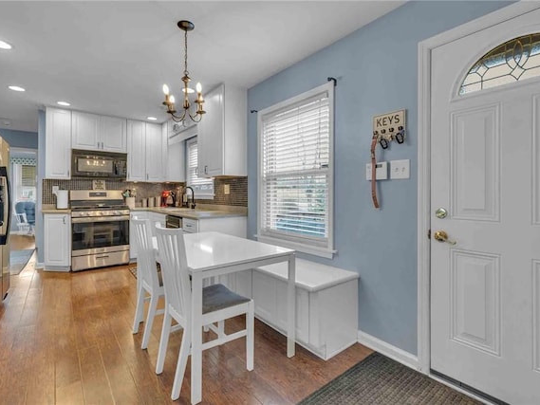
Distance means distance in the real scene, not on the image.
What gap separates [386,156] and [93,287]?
3.62 m

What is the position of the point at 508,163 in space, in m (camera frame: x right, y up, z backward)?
(1.25, 0.20, -1.49)

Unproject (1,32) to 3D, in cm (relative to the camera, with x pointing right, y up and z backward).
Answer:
(-214, 136, -227)

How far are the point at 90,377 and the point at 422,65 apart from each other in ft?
9.43

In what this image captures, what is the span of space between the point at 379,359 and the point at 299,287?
0.74 m

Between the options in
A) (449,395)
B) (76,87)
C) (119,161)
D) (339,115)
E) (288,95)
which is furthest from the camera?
(119,161)

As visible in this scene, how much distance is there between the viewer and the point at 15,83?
131 inches

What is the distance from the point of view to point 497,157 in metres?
1.52

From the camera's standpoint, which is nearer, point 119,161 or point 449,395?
point 449,395

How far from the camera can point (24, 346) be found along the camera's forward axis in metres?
2.14

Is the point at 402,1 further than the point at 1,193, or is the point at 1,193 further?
the point at 1,193

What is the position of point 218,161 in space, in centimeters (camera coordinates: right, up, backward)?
(-62, 49, -344)

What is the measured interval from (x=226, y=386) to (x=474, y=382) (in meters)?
1.44

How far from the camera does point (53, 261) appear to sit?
4151mm

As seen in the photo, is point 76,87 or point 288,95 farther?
point 76,87

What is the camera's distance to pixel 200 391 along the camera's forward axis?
5.19ft

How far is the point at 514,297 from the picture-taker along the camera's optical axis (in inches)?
58.2

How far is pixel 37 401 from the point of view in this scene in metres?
1.57

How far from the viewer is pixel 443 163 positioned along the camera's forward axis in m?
1.73

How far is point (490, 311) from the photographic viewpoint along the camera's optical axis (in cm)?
156

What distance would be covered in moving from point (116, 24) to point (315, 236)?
7.75 ft

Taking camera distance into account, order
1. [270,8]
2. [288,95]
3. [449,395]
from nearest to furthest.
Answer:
[449,395], [270,8], [288,95]

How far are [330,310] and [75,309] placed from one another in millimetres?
2509
